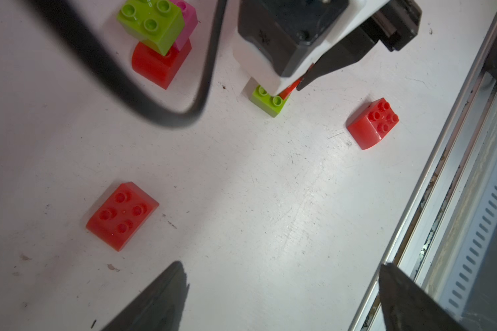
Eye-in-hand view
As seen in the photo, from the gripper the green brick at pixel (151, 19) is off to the left.
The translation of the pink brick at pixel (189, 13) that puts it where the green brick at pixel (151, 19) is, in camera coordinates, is 1.5cm left, 2.1cm down and 2.8cm back.
